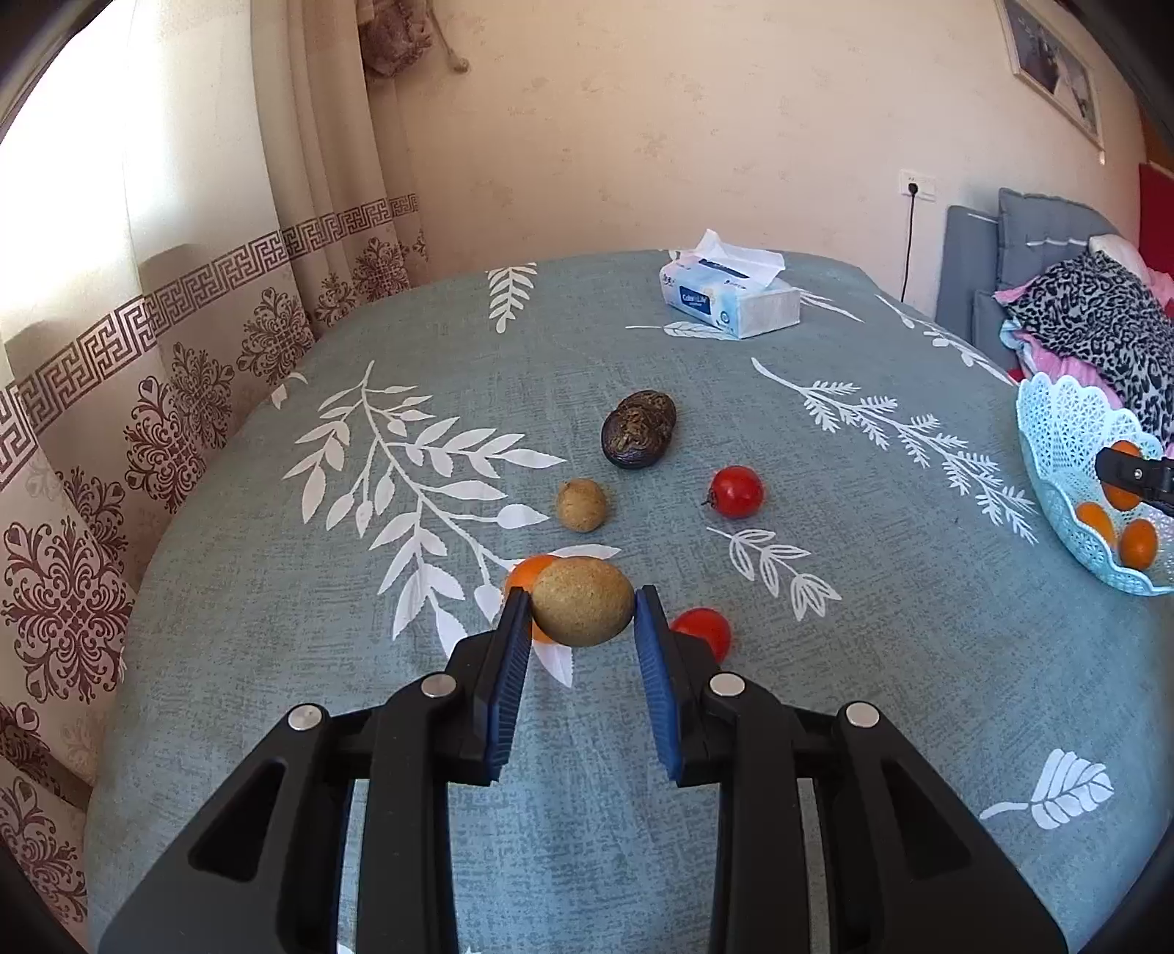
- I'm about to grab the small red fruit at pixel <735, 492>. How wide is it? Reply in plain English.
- 3 cm, roughly.
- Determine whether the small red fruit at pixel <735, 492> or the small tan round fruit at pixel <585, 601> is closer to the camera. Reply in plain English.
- Looks like the small tan round fruit.
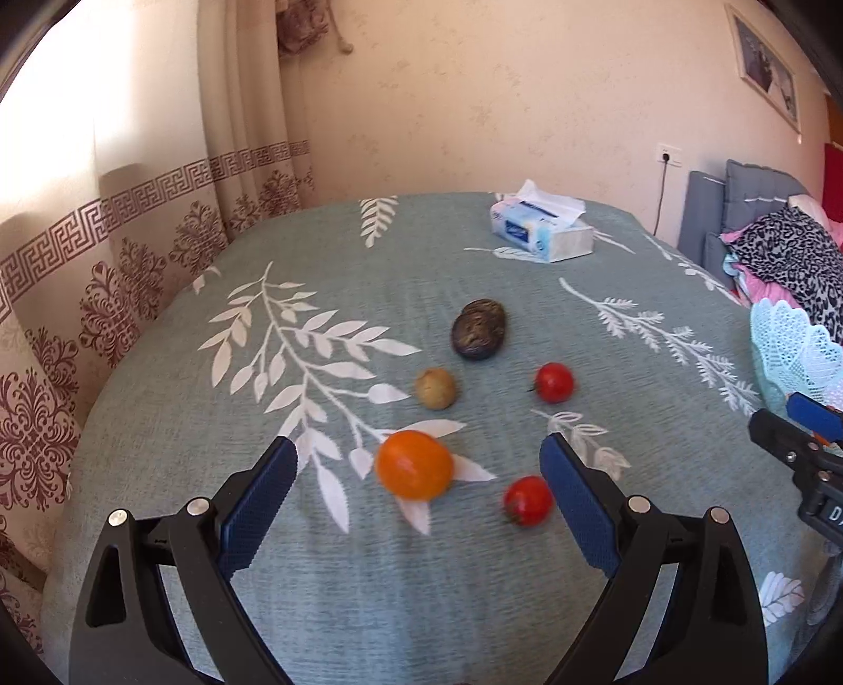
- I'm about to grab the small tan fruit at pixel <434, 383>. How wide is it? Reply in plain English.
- 3 cm, roughly.
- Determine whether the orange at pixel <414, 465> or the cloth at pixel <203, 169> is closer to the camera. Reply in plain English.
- Looks like the orange.
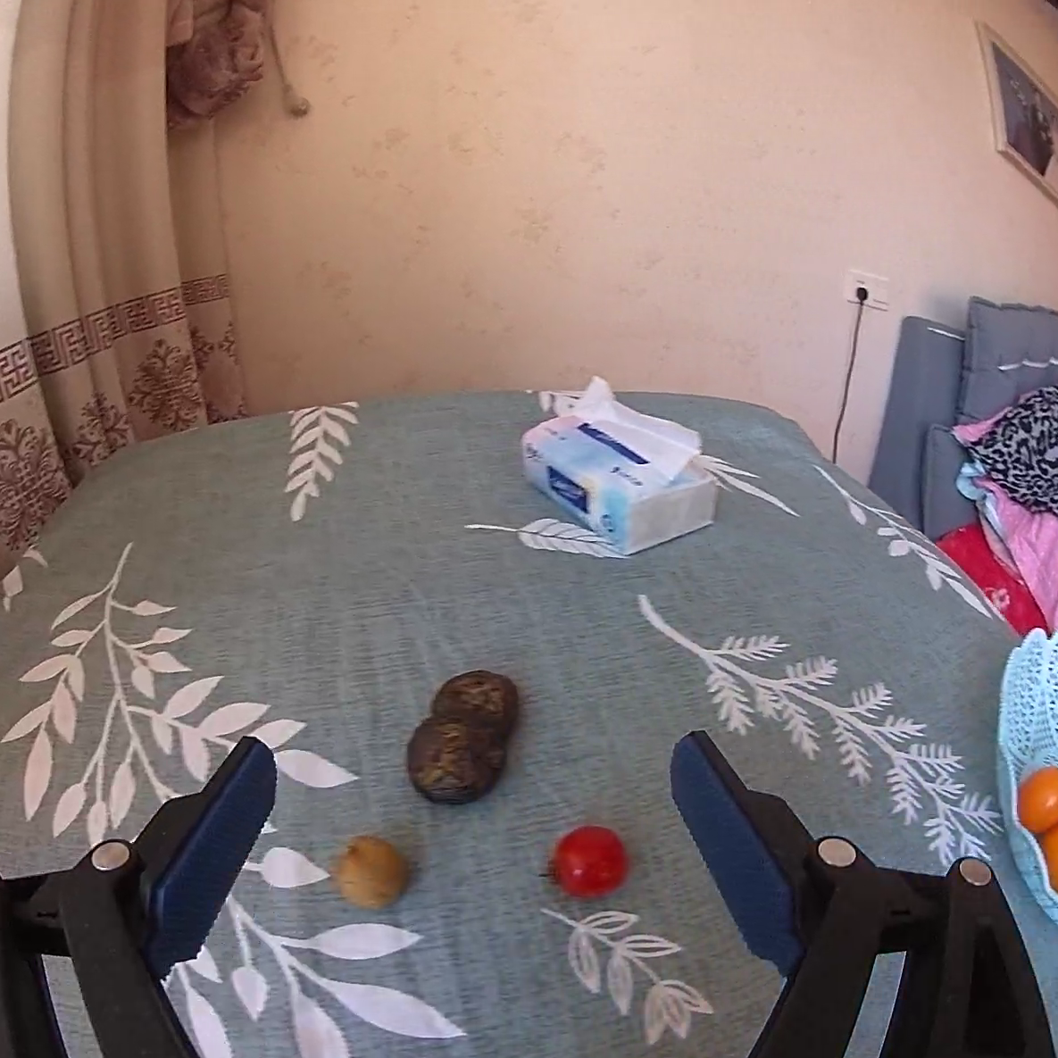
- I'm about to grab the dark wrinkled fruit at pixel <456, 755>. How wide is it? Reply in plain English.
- 4 cm, roughly.
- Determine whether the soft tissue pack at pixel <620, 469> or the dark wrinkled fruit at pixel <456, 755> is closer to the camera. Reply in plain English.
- Looks like the dark wrinkled fruit.
